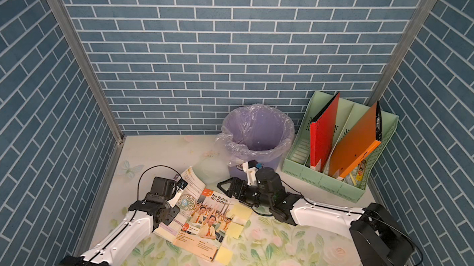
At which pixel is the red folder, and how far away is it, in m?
(323, 129), 0.908 m
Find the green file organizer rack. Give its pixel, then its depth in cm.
(336, 144), 114.4 cm
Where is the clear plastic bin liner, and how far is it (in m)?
(251, 132), 1.023 m
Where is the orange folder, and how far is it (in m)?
(364, 135), 0.795 m
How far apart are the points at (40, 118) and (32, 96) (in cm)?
6.7
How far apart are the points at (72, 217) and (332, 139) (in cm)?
112.8
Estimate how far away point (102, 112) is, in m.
1.12
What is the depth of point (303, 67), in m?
0.99
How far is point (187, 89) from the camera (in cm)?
106.3
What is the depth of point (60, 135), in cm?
83.1
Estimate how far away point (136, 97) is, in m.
1.09
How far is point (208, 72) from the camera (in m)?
1.00
